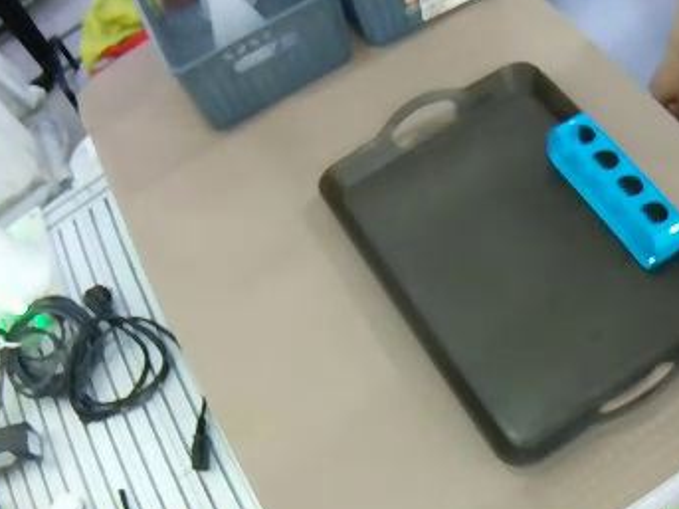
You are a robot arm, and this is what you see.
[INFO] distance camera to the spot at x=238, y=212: 83 cm.
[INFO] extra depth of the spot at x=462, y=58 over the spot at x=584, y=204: 14 cm.
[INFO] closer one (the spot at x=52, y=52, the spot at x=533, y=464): The spot at x=533, y=464.
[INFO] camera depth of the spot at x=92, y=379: 94 cm.
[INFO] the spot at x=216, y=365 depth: 75 cm.
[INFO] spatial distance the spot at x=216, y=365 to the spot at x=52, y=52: 192 cm.
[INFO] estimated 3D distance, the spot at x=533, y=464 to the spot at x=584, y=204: 28 cm.
